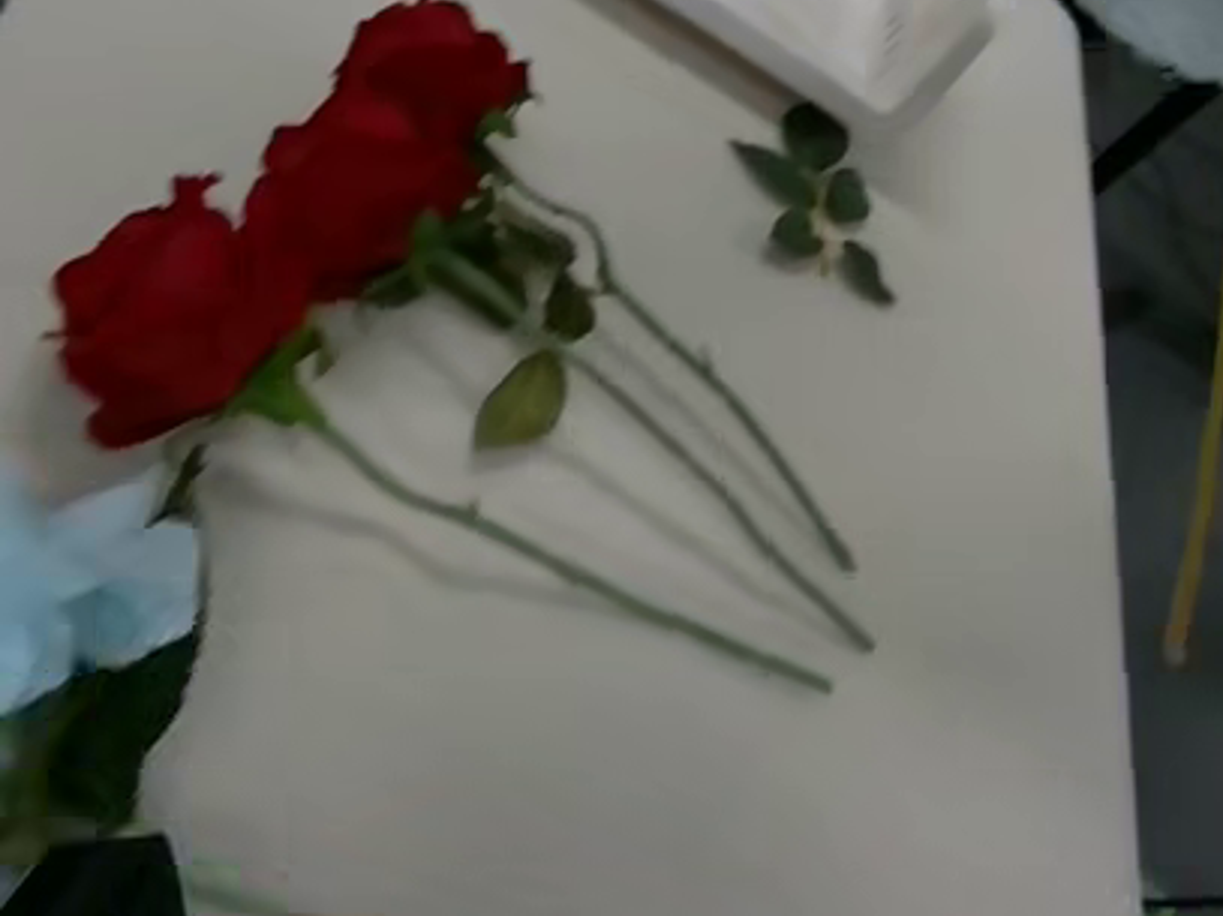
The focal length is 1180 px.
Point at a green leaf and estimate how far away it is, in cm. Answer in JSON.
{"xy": [533, 397], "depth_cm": 46.3}
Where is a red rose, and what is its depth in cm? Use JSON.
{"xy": [178, 310], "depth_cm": 34.4}
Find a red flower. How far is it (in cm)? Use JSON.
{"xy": [353, 190], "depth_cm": 41.1}
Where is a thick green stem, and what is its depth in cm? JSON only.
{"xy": [467, 518], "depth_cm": 43.1}
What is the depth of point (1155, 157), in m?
2.91
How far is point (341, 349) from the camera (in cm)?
44.8
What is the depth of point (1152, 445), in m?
2.14
